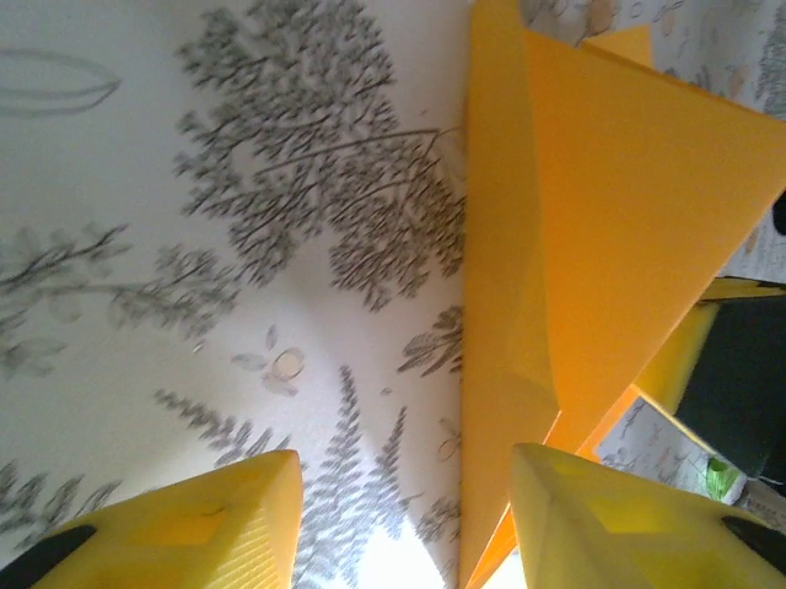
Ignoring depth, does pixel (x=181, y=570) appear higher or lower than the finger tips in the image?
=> Pixel (x=181, y=570) is lower in the image.
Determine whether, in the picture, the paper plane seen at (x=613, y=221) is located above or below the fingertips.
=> In the picture, the paper plane seen at (x=613, y=221) is above the fingertips.
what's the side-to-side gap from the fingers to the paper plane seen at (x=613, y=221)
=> 1.9 in to the right.
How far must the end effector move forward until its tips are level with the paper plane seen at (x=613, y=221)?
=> Close to 1.5 in.
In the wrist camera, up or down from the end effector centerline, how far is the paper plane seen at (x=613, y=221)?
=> Looks like 1.5 in up.
